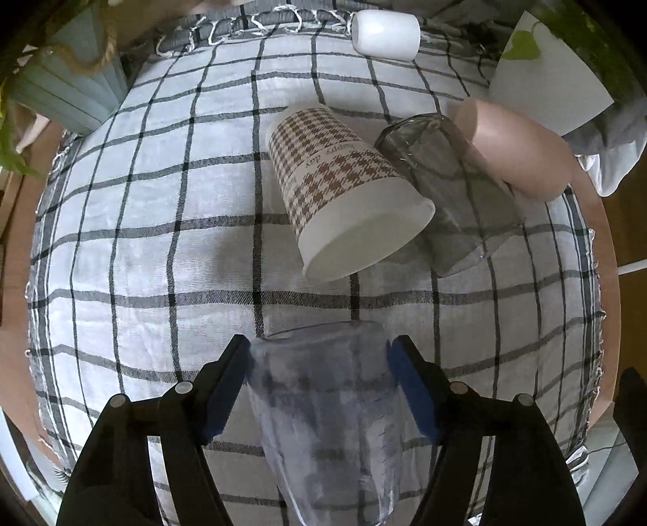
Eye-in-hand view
measured depth of the houndstooth paper cup:
9.6 cm.
